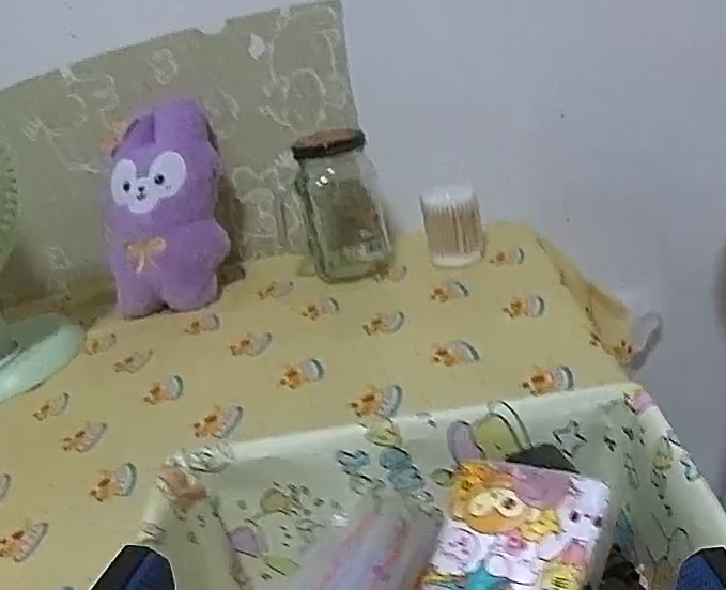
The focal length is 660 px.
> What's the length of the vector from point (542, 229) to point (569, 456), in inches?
21
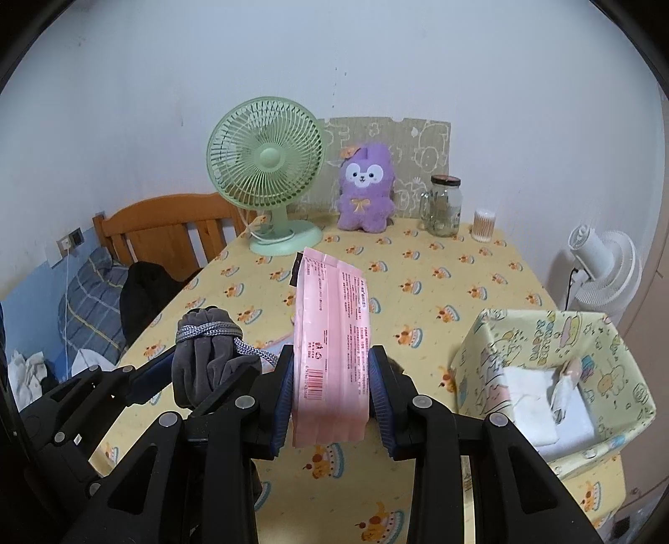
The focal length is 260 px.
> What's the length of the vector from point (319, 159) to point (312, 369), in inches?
17
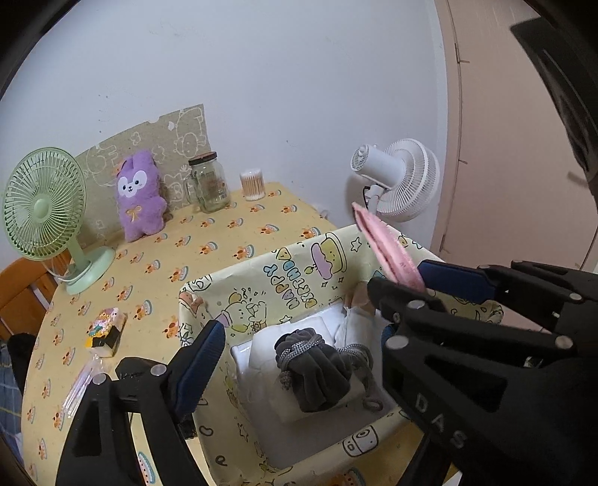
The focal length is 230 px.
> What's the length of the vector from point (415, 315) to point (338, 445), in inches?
3
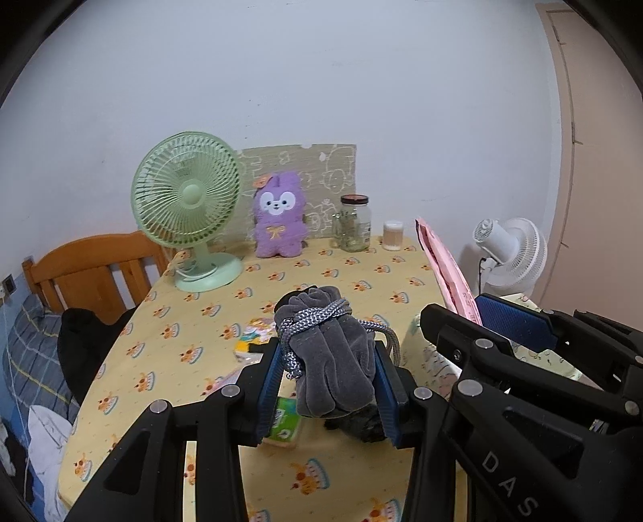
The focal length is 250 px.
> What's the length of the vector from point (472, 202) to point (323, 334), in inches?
35
